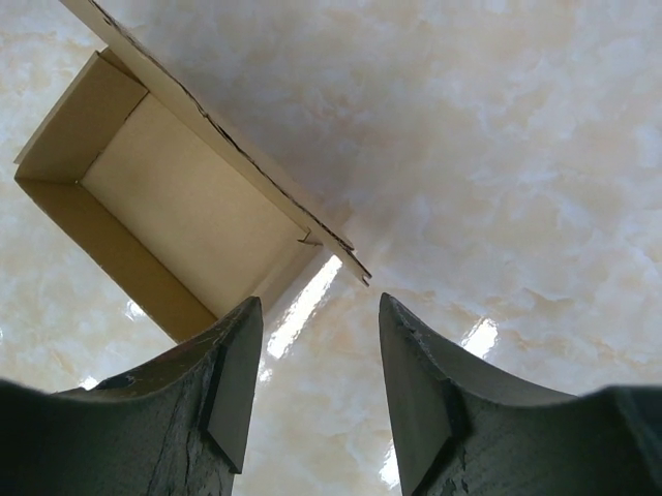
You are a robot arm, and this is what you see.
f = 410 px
the spot at (543, 109) distance from lens:
246 millimetres
the spot at (578, 152) camera range:
242 millimetres
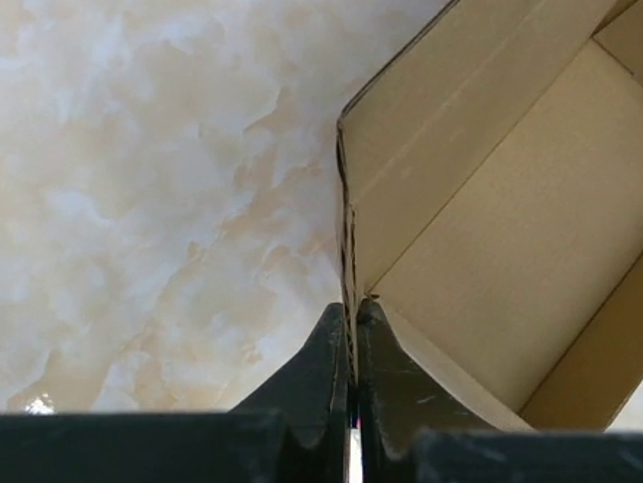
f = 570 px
the spot at (335, 351) distance from lens:
107 millimetres
the spot at (154, 184) camera range:
248 millimetres
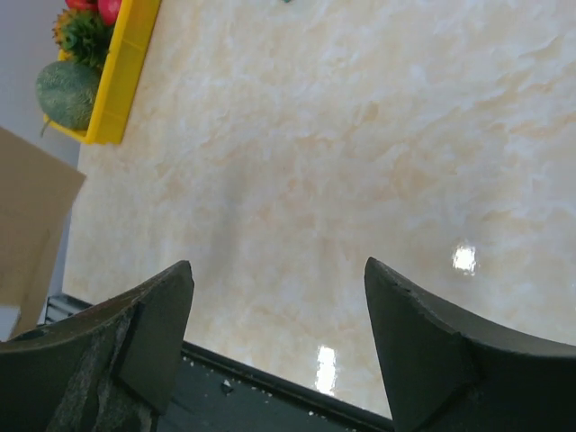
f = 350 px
the spot at (508, 236) distance from lens:
262 millimetres
the spot at (215, 255) camera range:
456 millimetres
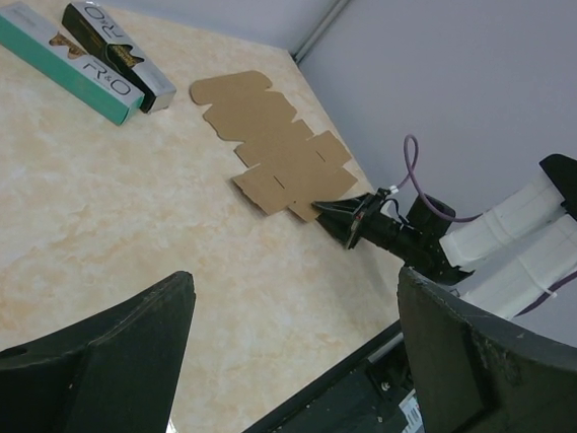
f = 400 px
the spot at (256, 97) distance from lens:
824 millimetres
the spot at (490, 167) camera range:
817 millimetres
